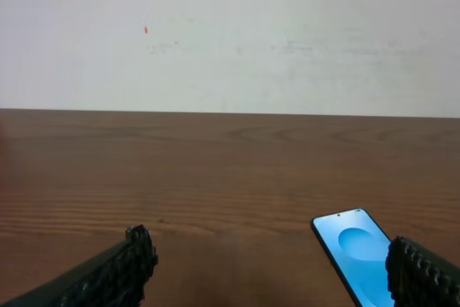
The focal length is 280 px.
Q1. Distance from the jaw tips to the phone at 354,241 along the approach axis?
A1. approx. 16.2 cm

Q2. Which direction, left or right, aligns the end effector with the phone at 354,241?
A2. right

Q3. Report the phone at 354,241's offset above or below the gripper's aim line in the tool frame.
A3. 15.1 cm down

